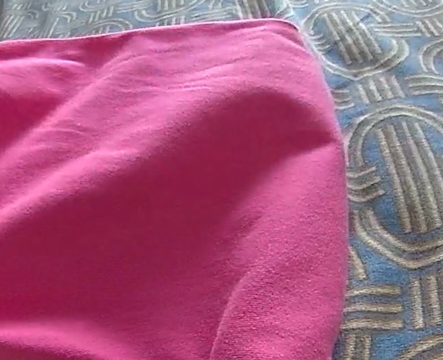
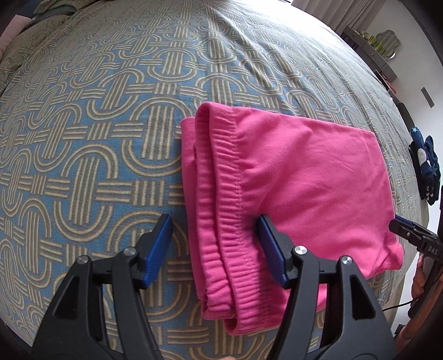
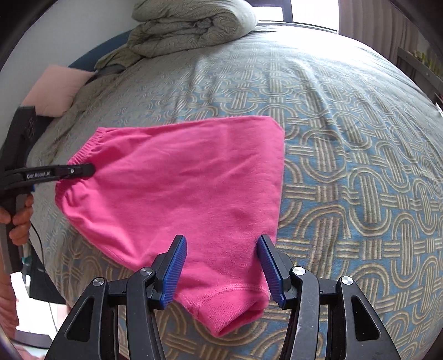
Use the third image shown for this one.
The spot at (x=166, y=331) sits 12.1 centimeters from the camera.
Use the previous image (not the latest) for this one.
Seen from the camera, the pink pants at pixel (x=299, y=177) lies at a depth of 12.0 centimeters.
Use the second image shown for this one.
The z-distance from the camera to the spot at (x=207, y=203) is 10.3 centimeters.
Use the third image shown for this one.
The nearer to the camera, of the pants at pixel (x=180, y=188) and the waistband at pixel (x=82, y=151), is the pants.
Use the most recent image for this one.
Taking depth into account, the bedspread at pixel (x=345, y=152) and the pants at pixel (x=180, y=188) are 20.9 centimeters apart.
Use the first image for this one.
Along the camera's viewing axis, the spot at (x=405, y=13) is 26.6 centimeters out.
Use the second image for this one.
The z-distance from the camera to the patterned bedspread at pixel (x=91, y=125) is 13.7 centimeters.
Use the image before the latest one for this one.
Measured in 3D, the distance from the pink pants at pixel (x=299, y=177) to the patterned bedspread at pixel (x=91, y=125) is 19.9 centimeters.
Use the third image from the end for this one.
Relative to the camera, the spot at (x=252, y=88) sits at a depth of 17.1 centimeters.
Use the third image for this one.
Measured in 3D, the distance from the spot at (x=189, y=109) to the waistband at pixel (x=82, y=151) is 20.7 centimeters.
